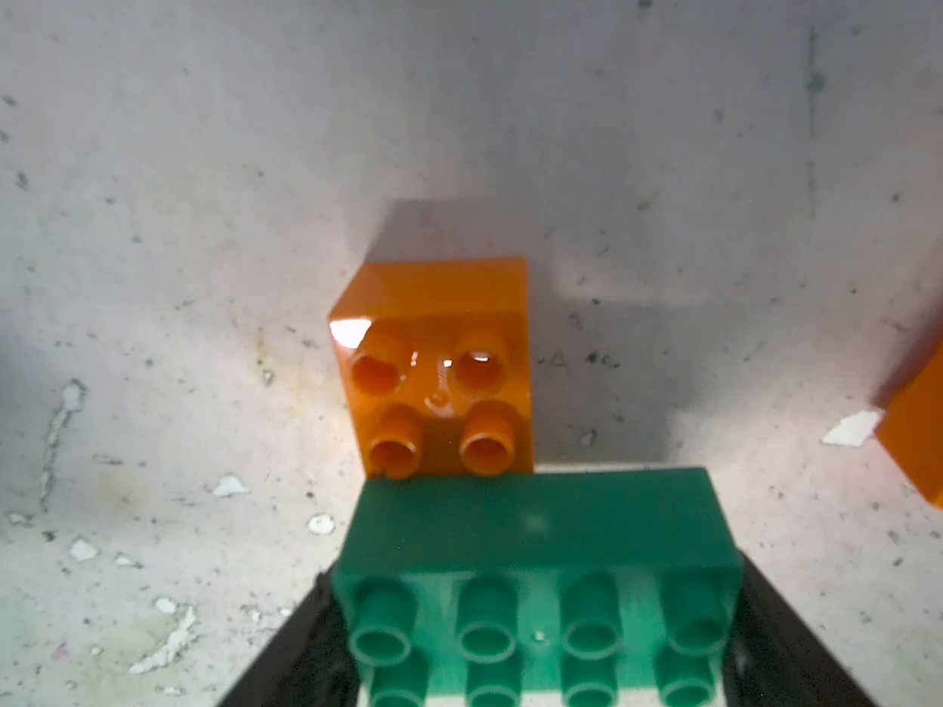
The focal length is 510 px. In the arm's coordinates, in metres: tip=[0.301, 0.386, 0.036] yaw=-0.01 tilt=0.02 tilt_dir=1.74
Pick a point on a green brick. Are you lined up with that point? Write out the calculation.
Green brick: at (541, 541)
Spot straight below the gripper: (530, 572)
Error right in the picture ≈ 0.002 m
Error up in the picture ≈ 0.020 m
Picture right, in the arm's axes = (cos(yaw), sin(yaw)) = (cos(-0.01), sin(-0.01)) = (1.000, -0.010)
Picture up, in the arm's axes = (-sin(yaw), cos(yaw)) = (0.010, 1.000)
Move = error right × picture right + error up × picture up = 0.002 × (1.000, -0.010) + 0.020 × (0.010, 1.000) = (0.002, 0.020) m
Target = tip + move = (0.301, 0.386) + (0.002, 0.020) = (0.303, 0.406) m
Length of the move = √(0.002² + 0.020²) = 0.02010 m
Lined up (within 0.02 m)? 0.02010 ≥ 0.02, so no
